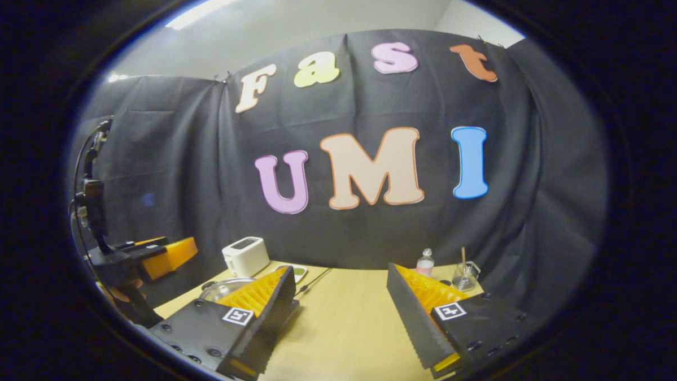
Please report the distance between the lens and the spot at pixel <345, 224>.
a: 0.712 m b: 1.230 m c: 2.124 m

a: 0.712 m

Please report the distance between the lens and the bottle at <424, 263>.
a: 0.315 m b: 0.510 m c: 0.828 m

b: 0.510 m

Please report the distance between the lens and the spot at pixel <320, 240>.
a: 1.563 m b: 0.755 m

b: 0.755 m

